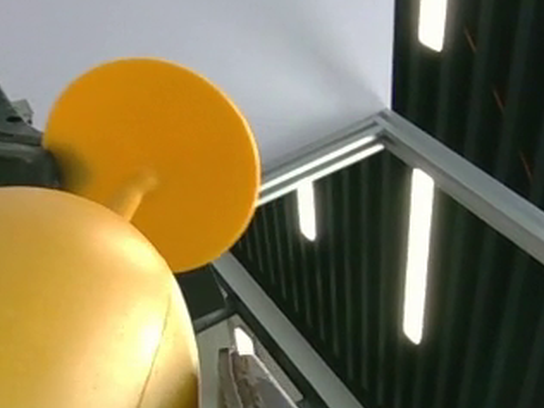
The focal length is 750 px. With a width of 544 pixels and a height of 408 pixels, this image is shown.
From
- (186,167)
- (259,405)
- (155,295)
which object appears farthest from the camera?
(186,167)

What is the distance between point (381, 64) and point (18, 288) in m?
0.845

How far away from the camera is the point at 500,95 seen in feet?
8.018

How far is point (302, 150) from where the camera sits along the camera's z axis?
93.2 centimetres

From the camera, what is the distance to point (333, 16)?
84.3cm

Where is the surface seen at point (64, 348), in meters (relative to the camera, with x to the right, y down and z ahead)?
(-0.030, 0.021, 0.105)

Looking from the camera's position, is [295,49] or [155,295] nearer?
[155,295]

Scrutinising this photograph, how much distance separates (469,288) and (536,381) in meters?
0.435

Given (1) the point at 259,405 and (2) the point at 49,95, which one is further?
(2) the point at 49,95

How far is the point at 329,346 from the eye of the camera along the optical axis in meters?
4.334

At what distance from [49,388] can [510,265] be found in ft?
9.186

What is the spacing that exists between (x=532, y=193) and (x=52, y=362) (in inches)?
98.04

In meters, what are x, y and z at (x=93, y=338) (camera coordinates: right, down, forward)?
(-0.027, 0.021, 0.110)

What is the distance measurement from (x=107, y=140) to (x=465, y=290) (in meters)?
2.965

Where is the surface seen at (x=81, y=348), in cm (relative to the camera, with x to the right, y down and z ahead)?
(-2.8, 2.2, 10.7)

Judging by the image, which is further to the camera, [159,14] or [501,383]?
[501,383]

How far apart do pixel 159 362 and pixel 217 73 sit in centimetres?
70.5

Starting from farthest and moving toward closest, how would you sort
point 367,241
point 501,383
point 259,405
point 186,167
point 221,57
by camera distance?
1. point 367,241
2. point 501,383
3. point 221,57
4. point 186,167
5. point 259,405

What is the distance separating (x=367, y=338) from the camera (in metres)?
3.920

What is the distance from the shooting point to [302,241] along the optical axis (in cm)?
413.8

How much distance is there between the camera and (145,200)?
0.242 meters

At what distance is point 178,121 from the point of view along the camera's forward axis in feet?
0.789

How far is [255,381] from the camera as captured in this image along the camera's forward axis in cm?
12.1
